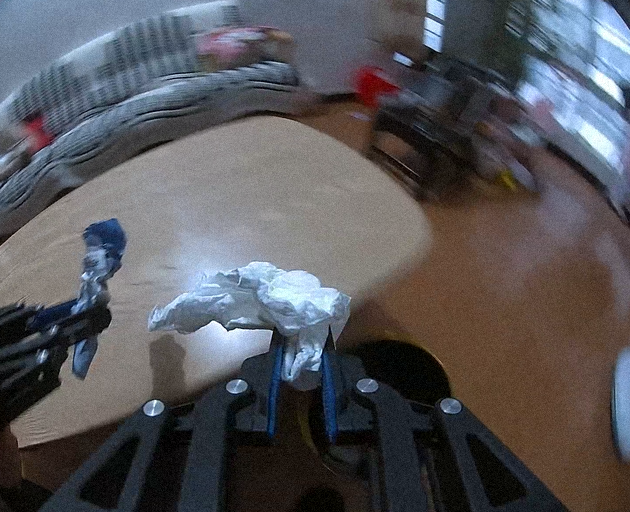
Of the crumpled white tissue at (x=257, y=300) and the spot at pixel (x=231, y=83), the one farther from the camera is the spot at pixel (x=231, y=83).
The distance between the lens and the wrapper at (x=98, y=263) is 14 cm.
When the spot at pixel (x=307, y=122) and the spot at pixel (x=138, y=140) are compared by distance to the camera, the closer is the spot at pixel (x=138, y=140).
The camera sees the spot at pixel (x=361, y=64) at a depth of 175 cm.
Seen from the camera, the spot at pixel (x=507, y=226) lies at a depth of 98 cm.
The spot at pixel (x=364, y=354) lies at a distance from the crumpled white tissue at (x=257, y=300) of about 37 cm.
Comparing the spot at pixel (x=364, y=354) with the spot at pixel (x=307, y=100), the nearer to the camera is the spot at pixel (x=364, y=354).
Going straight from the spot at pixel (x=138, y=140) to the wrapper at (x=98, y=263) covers 88 cm.
